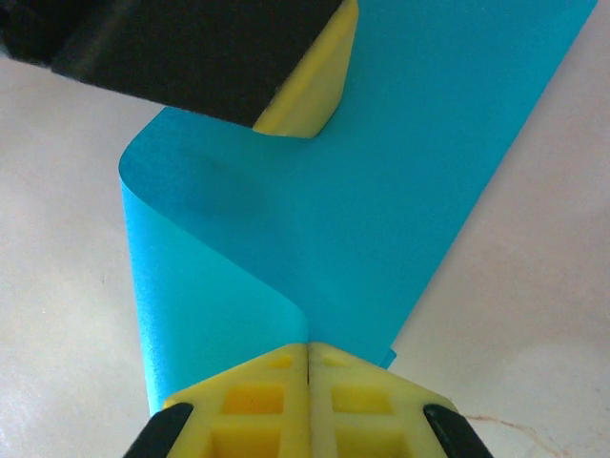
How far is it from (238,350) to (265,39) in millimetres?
81

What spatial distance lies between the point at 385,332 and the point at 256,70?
2.82 inches

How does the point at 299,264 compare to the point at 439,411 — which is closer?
the point at 439,411

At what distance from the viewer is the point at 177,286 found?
0.12 meters

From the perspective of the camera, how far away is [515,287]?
0.10m

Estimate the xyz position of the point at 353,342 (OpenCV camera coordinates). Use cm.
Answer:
(1.3, 3.0, 10.0)

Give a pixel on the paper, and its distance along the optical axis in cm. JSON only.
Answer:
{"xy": [401, 181], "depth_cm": 10.4}

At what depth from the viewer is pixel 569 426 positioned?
0.09 meters

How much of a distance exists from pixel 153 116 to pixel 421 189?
98 mm

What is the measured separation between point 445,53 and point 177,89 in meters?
0.08

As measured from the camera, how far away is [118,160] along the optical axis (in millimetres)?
138

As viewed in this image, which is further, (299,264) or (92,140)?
(92,140)

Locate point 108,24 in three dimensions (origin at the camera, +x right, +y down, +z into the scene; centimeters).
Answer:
(-3.1, -3.2, 5.8)

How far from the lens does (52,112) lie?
0.498ft

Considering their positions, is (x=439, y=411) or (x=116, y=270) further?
(x=116, y=270)

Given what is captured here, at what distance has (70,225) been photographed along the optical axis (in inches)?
5.49

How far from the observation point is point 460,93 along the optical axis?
0.339 feet

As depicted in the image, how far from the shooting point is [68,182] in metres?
0.14
